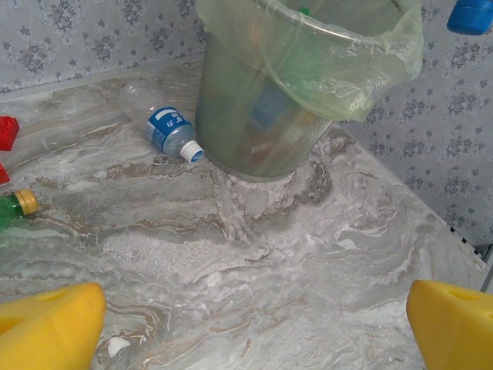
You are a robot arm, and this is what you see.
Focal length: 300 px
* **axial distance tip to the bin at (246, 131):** 350 mm.
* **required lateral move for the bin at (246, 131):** Left.
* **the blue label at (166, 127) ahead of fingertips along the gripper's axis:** 379 mm.
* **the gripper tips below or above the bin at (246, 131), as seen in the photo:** Below.
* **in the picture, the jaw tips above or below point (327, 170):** Below.
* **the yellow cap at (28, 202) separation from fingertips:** 381 mm.
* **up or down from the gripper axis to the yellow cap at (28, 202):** Down.
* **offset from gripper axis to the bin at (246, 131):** Left 10 mm and down 44 mm.
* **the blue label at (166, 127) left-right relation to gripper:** Left.
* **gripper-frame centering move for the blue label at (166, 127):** Left 133 mm and down 46 mm.
